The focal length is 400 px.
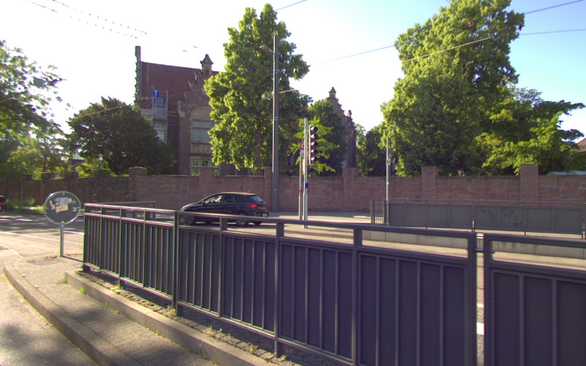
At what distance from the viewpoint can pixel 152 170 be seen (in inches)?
1663

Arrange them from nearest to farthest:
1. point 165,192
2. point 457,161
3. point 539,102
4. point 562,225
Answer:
point 562,225 → point 457,161 → point 165,192 → point 539,102

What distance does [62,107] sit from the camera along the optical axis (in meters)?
36.0

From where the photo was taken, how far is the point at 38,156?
203ft

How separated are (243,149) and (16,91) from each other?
1759cm

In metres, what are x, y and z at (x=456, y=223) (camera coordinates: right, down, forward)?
(5.14, 1.24, 12.28)

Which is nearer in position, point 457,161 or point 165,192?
point 457,161

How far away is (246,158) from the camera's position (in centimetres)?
3466

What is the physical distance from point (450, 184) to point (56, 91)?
108 ft

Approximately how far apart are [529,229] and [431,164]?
42.1 feet

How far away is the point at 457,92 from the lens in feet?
78.8

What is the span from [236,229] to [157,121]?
35778mm

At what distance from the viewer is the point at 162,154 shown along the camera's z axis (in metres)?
37.6

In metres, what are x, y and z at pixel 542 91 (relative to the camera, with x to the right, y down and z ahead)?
(17.83, -6.37, 27.46)

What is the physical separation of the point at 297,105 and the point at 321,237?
18.4m

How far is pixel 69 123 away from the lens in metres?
36.6

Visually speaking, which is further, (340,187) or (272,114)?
(272,114)

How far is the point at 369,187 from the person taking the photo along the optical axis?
2334 centimetres

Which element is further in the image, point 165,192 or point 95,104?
point 95,104

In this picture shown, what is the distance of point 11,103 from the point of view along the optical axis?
3097cm

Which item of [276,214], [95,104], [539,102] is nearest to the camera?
[276,214]

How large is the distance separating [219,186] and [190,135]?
86.6ft

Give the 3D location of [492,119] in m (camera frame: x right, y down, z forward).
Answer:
(14.59, -4.52, 28.25)
